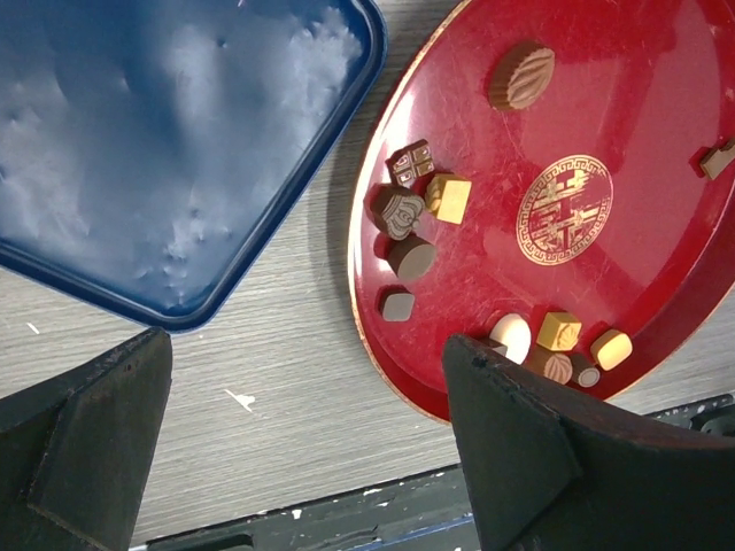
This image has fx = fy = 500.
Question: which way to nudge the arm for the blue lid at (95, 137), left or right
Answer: left

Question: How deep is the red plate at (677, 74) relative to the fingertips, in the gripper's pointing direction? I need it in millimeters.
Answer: 196

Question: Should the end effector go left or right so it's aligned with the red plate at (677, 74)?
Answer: right

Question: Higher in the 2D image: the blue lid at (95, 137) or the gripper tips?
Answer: the blue lid at (95, 137)

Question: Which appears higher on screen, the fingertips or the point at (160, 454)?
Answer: the fingertips

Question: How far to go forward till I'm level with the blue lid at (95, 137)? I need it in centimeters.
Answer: 10.5

